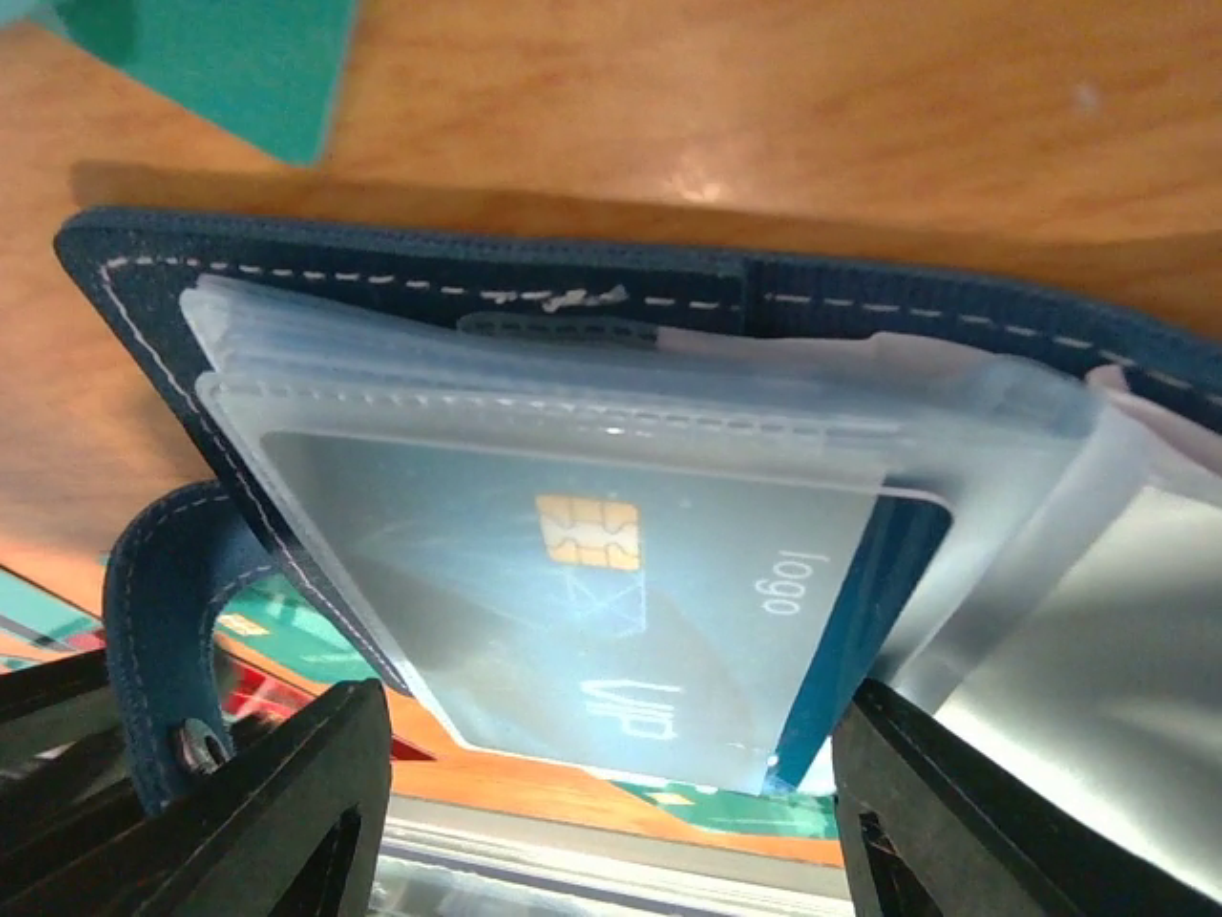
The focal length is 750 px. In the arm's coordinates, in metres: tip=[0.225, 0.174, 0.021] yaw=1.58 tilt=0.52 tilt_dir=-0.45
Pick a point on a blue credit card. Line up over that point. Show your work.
Blue credit card: pixel (625, 619)
Going straight down, the gripper lands at: (613, 706)
Error right in the image ≈ 0.001 m
Error up in the image ≈ 0.025 m
Image right, in the arm's axes = (cos(yaw), sin(yaw)) = (cos(1.58), sin(1.58)) = (-0.009, 1.000)
Image up, in the arm's axes = (-sin(yaw), cos(yaw)) = (-1.000, -0.009)
Move = error right × image right + error up × image up = 0.001 × (-0.009, 1.000) + 0.025 × (-1.000, -0.009) = (-0.025, 0.001) m
Goal = tip + move = (0.225, 0.174) + (-0.025, 0.001) = (0.200, 0.175) m
Distance to move = √((-0.025)² + 0.001²) = 0.025 m
Lined up to begin with (within 0.02 m)? 0.025 ≥ 0.02, so no
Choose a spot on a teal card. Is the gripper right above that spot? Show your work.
Teal card: pixel (256, 67)
Going straight down, the gripper lands at: (613, 706)
Error right in the image ≈ -0.026 m
Error up in the image ≈ 0.073 m
Image right, in the arm's axes = (cos(yaw), sin(yaw)) = (cos(1.58), sin(1.58)) = (-0.009, 1.000)
Image up, in the arm's axes = (-sin(yaw), cos(yaw)) = (-1.000, -0.009)
Move = error right × image right + error up × image up = -0.026 × (-0.009, 1.000) + 0.073 × (-1.000, -0.009) = (-0.073, -0.027) m
Goal = tip + move = (0.225, 0.174) + (-0.073, -0.027) = (0.152, 0.147) m
Distance to move = √((-0.073)² + (-0.027)²) = 0.078 m
Lined up (within 0.02 m)? 0.078 ≥ 0.02, so no
